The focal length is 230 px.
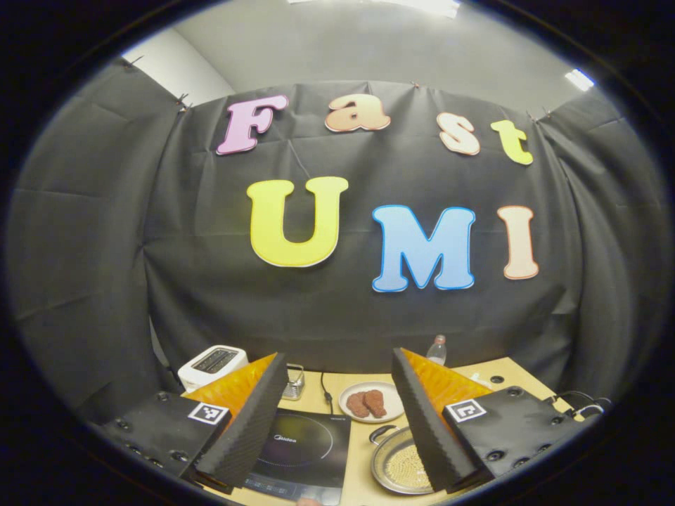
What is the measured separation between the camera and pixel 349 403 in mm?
526

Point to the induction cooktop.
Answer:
[300,449]

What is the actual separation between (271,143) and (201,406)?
3.059 ft

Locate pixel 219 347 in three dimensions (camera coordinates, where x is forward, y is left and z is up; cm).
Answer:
(58.4, 37.6, -34.1)

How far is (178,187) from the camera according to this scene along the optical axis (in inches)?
30.53

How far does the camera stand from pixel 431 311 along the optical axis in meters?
0.678

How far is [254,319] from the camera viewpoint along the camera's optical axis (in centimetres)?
72.7

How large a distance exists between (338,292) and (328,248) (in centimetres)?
16.2

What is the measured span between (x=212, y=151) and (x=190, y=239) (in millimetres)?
455

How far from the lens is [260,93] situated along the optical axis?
0.841 meters

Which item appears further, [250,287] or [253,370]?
[250,287]

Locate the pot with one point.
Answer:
(402, 464)

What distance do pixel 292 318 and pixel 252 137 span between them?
845 mm

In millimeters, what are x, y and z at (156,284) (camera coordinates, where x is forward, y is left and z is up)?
(745, 799, -154)

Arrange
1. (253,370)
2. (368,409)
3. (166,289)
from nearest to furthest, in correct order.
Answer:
(253,370) < (368,409) < (166,289)

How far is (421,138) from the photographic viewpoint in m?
0.715

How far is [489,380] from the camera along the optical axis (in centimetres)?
53.0

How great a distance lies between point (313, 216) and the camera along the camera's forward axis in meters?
0.729

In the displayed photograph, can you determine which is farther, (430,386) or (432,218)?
(432,218)
